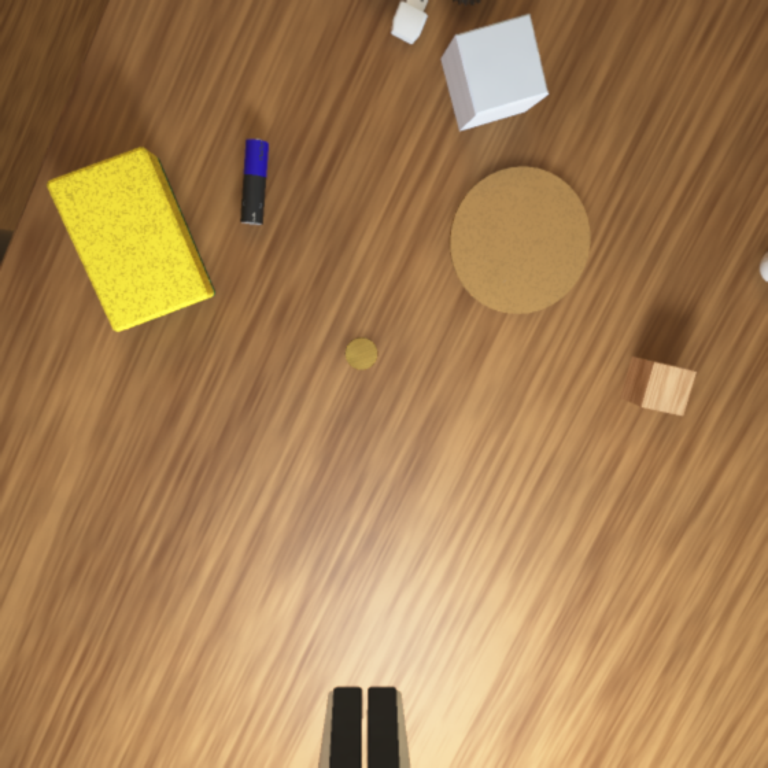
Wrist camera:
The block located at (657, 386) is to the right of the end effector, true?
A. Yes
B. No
A
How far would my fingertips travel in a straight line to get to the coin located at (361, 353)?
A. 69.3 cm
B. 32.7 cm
B
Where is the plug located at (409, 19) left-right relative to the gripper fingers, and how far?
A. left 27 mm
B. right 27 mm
B
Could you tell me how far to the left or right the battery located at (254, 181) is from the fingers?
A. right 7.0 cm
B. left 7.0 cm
B
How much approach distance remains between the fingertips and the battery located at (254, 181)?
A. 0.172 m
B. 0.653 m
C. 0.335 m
C
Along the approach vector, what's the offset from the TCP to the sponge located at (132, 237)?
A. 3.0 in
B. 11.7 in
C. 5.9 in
B
